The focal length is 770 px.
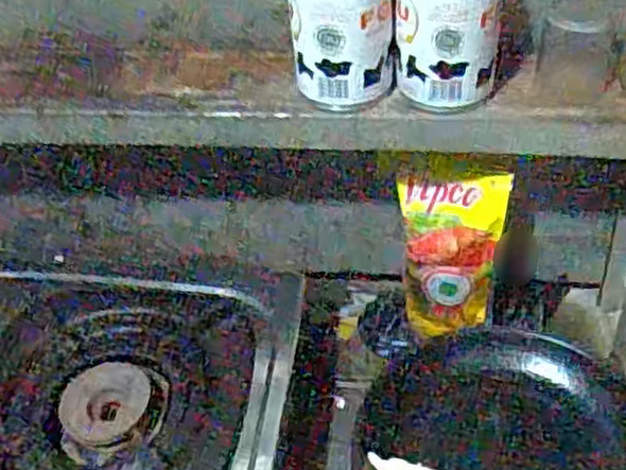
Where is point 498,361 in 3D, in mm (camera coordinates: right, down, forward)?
(167, 114, 691)

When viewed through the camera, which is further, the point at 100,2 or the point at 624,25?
the point at 100,2

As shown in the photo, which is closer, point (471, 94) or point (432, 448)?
point (471, 94)

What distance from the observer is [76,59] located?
2.105ft

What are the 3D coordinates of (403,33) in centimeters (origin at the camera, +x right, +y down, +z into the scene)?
(6.3, -13.9, 52.6)

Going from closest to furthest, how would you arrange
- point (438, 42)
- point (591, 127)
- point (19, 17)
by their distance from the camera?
point (438, 42) < point (591, 127) < point (19, 17)

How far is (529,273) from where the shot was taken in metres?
0.706

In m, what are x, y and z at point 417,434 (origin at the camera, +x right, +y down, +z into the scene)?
(0.090, 0.171, 0.664)

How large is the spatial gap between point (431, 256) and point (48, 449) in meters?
0.339

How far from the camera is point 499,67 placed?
22.27 inches

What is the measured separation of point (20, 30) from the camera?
63.8 centimetres

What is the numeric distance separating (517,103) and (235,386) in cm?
30.8

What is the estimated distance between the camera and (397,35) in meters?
0.531

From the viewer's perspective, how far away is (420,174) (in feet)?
2.123

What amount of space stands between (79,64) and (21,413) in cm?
28.1

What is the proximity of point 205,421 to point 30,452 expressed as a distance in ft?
0.416

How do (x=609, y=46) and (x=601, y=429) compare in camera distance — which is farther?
(x=601, y=429)

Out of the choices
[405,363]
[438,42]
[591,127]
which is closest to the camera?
[438,42]

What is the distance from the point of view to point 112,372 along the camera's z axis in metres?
0.629

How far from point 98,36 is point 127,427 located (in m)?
0.310

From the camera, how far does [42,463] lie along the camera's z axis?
574 mm

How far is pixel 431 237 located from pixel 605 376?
19.3 centimetres

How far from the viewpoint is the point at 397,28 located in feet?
1.732
